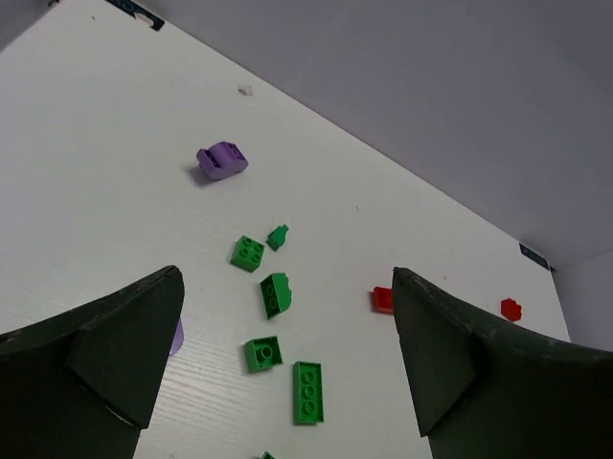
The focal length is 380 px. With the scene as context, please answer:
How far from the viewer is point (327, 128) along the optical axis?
0.68 meters

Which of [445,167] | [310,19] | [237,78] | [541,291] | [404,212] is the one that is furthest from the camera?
[541,291]

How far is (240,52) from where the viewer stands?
2.006 ft

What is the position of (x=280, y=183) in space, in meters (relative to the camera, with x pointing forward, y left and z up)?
(0.558, 0.028, 0.074)

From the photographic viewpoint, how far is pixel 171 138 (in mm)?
491

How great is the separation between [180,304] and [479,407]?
0.11 metres

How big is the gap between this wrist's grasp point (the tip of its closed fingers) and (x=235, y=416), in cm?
29.0

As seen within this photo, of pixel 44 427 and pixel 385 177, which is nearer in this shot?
pixel 44 427

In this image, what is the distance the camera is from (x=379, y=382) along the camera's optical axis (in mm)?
490

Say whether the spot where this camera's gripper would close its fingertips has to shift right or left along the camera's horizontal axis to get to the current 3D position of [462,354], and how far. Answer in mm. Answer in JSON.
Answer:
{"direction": "right", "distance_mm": 42}

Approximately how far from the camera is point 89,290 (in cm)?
36.0

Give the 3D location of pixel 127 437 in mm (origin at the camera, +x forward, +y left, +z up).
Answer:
(103, 48, -57)

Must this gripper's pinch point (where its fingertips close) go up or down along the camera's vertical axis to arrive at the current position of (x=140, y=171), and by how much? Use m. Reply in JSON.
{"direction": "up", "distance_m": 0.090}

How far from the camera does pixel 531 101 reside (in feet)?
2.00

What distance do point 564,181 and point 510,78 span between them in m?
0.28

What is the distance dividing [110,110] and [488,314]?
1.614 feet

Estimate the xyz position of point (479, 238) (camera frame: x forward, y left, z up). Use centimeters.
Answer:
(79.1, -38.1, -1.2)

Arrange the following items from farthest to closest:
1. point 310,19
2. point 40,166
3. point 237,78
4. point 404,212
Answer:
point 404,212
point 237,78
point 310,19
point 40,166

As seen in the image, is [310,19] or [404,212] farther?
[404,212]

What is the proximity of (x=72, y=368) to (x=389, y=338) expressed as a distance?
0.50 meters

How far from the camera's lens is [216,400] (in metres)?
0.38

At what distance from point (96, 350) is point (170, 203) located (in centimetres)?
38.2

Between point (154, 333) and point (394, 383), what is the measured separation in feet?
1.48

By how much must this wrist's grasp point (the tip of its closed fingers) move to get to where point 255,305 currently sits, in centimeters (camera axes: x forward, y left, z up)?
(29.8, 4.7, -6.9)

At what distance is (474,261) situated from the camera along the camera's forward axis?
74.1 cm

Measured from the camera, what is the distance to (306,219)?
0.55 meters

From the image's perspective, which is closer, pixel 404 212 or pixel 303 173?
pixel 303 173
